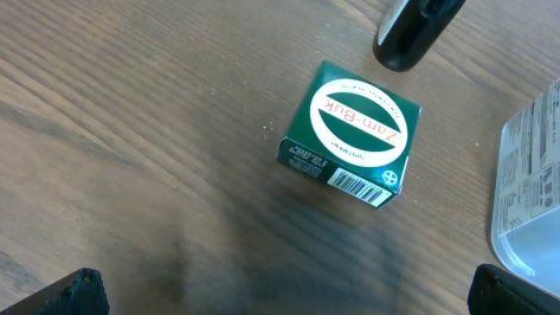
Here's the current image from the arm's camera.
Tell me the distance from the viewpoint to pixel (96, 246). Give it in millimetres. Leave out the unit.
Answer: 173
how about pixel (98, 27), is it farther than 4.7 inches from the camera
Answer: yes
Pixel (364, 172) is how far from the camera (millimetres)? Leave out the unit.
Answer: 195
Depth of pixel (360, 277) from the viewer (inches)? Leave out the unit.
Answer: 7.6
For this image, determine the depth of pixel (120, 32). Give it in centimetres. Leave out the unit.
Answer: 23.0
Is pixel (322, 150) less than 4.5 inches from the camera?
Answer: no
